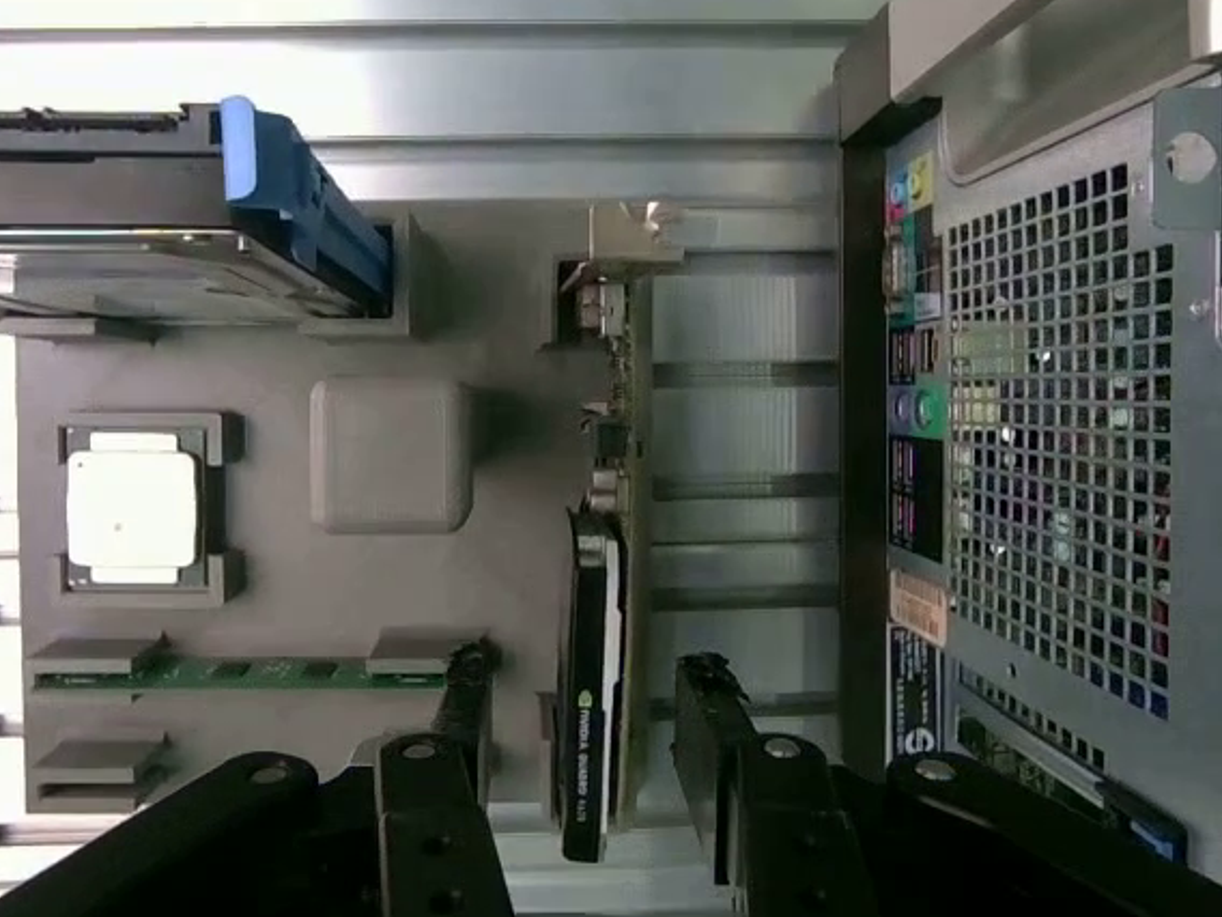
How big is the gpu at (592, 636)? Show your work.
Actual size ≈ 9.5 cm
Edges: (583, 862), (598, 512)
Size in pixels = √((598 − 583)² + (862 − 512)²) = 350 px
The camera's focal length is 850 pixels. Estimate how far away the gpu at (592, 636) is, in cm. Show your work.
Depth = focal length × actual size / size in pixels = 850 × 9.5 / 350 = 23.1 cm
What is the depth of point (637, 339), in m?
0.226
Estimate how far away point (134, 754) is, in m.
0.279
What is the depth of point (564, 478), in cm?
29.5
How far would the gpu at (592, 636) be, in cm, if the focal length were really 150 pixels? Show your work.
Depth = focal length × actual size / size in pixels = 150 × 9.5 / 350 = 4.1 cm
